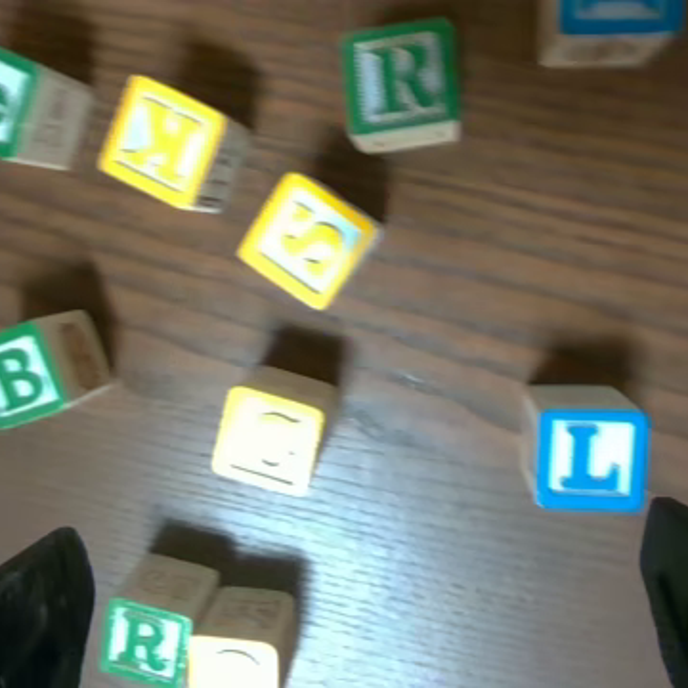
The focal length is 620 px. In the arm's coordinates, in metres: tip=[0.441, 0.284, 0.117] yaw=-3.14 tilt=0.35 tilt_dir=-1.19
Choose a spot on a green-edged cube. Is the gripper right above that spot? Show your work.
Green-edged cube: at (402, 75)
Going straight down, the gripper lands at: (396, 405)
Gap right in the picture ≈ 0.002 m
Gap up in the picture ≈ 0.099 m
Picture right, in the arm's axes = (cos(yaw), sin(yaw)) = (cos(-3.14), sin(-3.14)) = (-1.000, -0.002)
Picture up, in the arm's axes = (-sin(yaw), cos(yaw)) = (0.002, -1.000)
Move = gap right · picture right + gap up · picture up = 0.002 · (-1.000, -0.002) + 0.099 · (0.002, -1.000) = (-0.002, -0.099) m
Target = tip + move = (0.441, 0.284) + (-0.002, -0.099) = (0.439, 0.185) m
Length of the move = √((-0.002)² + (-0.099)²) = 0.099 m
Lined up (within 0.02 m)? 0.099 ≥ 0.02, so no
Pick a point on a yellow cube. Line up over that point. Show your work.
Yellow cube: at (308, 241)
Going straight down, the gripper lands at: (396, 405)
Gap right in the picture ≈ -0.024 m
Gap up in the picture ≈ 0.054 m
Picture right, in the arm's axes = (cos(yaw), sin(yaw)) = (cos(-3.14), sin(-3.14)) = (-1.000, -0.002)
Picture up, in the arm's axes = (-sin(yaw), cos(yaw)) = (0.002, -1.000)
Move = gap right · picture right + gap up · picture up = -0.024 · (-1.000, -0.002) + 0.054 · (0.002, -1.000) = (0.024, -0.054) m
Target = tip + move = (0.441, 0.284) + (0.024, -0.054) = (0.465, 0.230) m
Length of the move = √(0.024² + (-0.054)²) = 0.059 m
Already lined up (within 0.02 m)? 0.059 ≥ 0.02, so no
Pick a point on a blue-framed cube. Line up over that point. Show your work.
Blue-framed cube: at (589, 429)
Going straight down, the gripper lands at: (396, 405)
Gap right in the picture ≈ 0.057 m
Gap up in the picture ≈ 0.001 m
Picture right, in the arm's axes = (cos(yaw), sin(yaw)) = (cos(-3.14), sin(-3.14)) = (-1.000, -0.002)
Picture up, in the arm's axes = (-sin(yaw), cos(yaw)) = (0.002, -1.000)
Move = gap right · picture right + gap up · picture up = 0.057 · (-1.000, -0.002) + 0.001 · (0.002, -1.000) = (-0.057, -0.001) m
Target = tip + move = (0.441, 0.284) + (-0.057, -0.001) = (0.384, 0.283) m
Length of the move = √((-0.057)² + (-0.001)²) = 0.057 m
Already lined up (within 0.02 m)? 0.057 ≥ 0.02, so no
